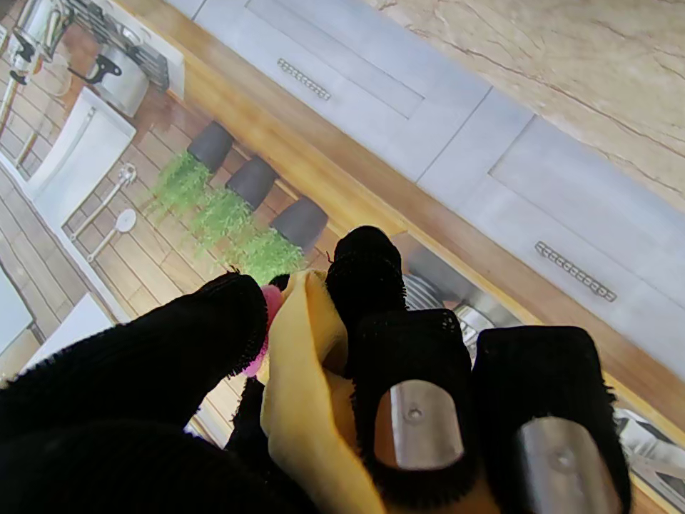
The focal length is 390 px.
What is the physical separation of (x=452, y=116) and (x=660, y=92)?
19.2 cm

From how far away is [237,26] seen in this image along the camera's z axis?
0.48 meters

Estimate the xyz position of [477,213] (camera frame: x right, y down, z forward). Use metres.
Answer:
(0.131, -0.041, 0.374)

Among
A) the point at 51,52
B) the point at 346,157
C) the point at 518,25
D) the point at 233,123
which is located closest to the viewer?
the point at 518,25

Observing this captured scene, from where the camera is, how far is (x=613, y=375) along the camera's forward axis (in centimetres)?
31.8

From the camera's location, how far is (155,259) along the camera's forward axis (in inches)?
18.56

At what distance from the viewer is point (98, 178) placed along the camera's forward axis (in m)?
0.53

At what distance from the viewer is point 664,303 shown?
1.045 ft

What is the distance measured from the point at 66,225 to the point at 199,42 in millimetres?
297

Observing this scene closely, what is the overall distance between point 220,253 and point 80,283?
0.669 feet

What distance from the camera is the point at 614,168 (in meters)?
0.33

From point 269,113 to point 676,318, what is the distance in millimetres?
450

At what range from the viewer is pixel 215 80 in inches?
19.18

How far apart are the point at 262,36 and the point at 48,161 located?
36.0 centimetres

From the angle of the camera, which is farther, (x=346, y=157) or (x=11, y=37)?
(x=11, y=37)

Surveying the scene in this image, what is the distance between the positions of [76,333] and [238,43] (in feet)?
1.32

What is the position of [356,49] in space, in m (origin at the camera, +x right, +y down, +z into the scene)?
(0.016, -0.225, 0.432)

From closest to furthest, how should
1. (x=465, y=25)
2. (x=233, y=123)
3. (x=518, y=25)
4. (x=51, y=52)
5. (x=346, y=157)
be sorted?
(x=518, y=25) < (x=465, y=25) < (x=346, y=157) < (x=233, y=123) < (x=51, y=52)

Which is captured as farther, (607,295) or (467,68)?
(467,68)

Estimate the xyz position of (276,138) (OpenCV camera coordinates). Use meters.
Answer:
(-0.075, -0.135, 0.456)

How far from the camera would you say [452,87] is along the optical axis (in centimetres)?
39.7

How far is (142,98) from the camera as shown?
20.55 inches

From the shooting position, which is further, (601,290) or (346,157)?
(346,157)
